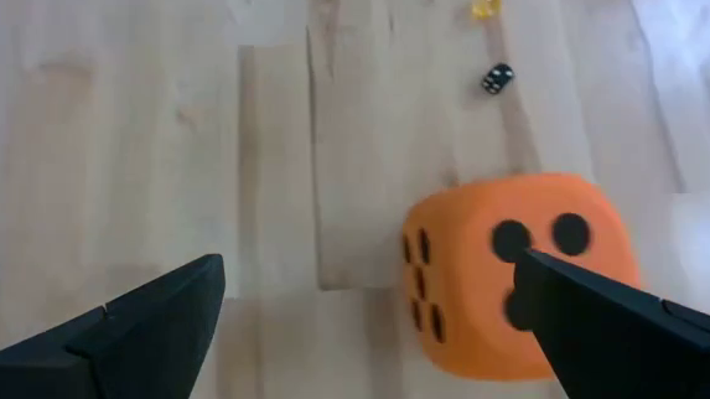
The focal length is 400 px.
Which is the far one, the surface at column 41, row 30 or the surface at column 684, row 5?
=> surface at column 684, row 5
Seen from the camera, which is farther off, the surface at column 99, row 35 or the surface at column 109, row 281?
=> surface at column 99, row 35
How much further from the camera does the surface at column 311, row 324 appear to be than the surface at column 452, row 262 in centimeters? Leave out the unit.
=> 6.3
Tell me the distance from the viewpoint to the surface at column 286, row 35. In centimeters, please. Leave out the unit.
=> 26.0
